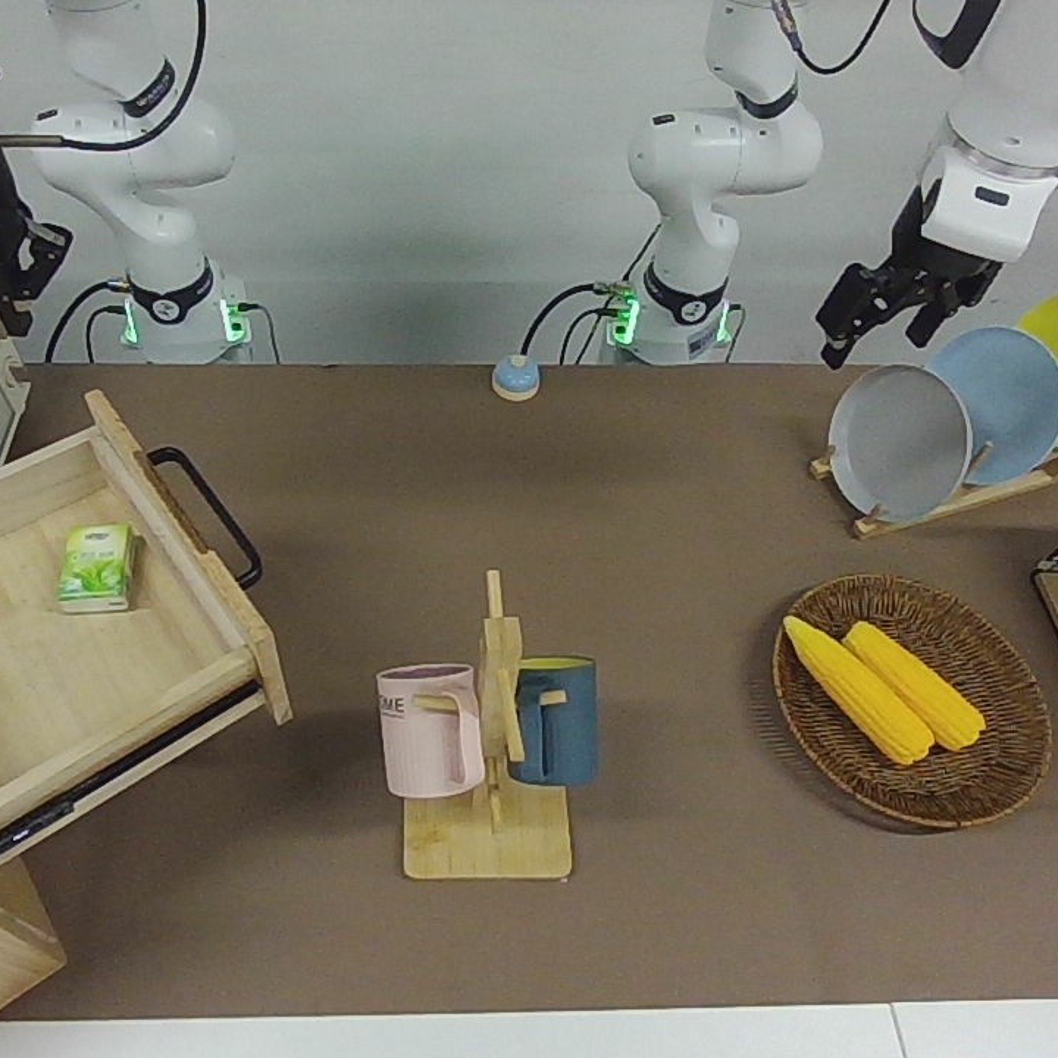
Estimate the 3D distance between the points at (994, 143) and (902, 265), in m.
0.114
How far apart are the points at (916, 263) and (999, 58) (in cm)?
15.1
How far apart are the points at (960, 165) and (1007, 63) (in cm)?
6.5
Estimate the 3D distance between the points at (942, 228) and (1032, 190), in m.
0.064
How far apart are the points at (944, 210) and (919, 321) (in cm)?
21.0
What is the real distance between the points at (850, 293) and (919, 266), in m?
0.050
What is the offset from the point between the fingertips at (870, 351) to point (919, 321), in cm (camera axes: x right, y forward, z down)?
4.0, -0.5, -2.6
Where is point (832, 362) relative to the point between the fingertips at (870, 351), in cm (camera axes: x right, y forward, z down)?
-4.5, -2.4, 1.4
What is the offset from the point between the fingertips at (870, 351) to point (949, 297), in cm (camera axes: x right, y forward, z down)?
3.7, -5.9, -3.3
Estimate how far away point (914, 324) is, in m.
0.802
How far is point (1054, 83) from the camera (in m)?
0.553
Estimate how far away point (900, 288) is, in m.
0.714
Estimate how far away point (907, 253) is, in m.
0.690
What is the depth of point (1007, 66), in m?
0.567
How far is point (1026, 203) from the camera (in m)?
0.602
